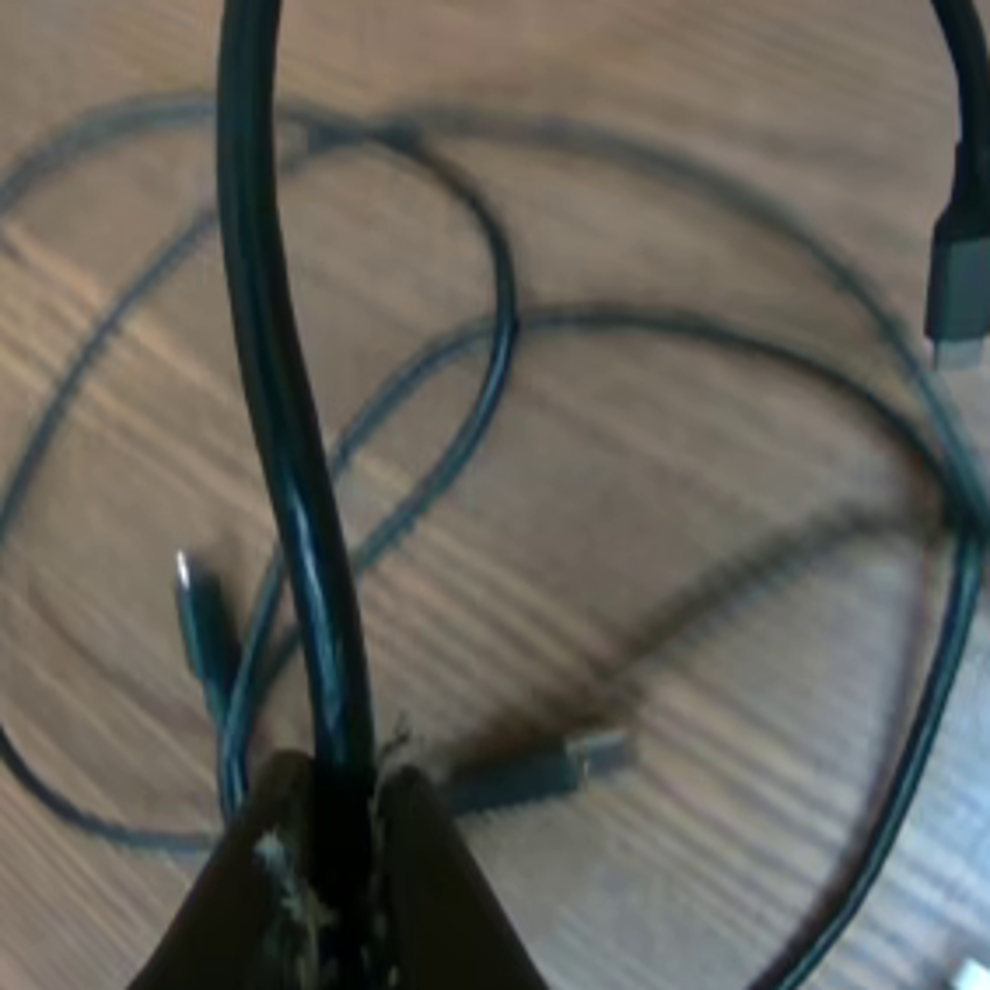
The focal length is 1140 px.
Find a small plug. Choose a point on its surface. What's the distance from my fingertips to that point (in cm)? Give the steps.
Where the fingertips would meet: at (355, 817), depth ≈ 9.5 cm
Small plug: at (974, 222), depth ≈ 24.5 cm
Forward = object depth − fingertip depth = 24.5 − 9.5 = 15.0 cm
Right of the fingertips ≈ 13.3 cm
Down from the fingertips ≈ -7.6 cm
Distance = √(forward² + right² + down²) = √(15.0² + 13.3² + (-7.6)²) = 21.4 cm
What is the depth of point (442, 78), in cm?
29.9
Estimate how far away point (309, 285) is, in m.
0.304
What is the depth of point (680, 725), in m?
0.252
